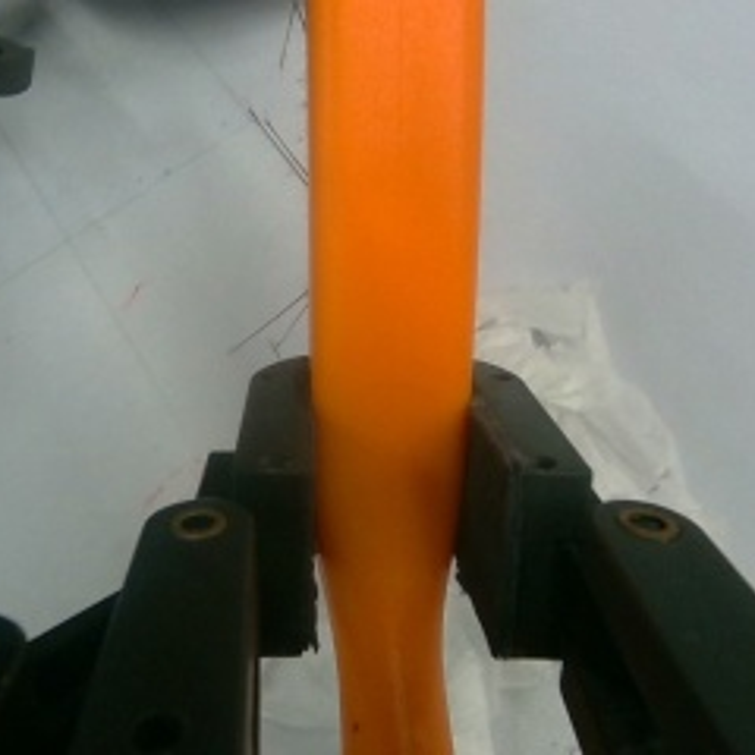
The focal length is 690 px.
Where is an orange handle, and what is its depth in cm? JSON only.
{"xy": [391, 48], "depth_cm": 8.0}
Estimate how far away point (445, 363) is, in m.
0.09
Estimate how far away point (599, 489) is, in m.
0.22
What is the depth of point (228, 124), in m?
0.29
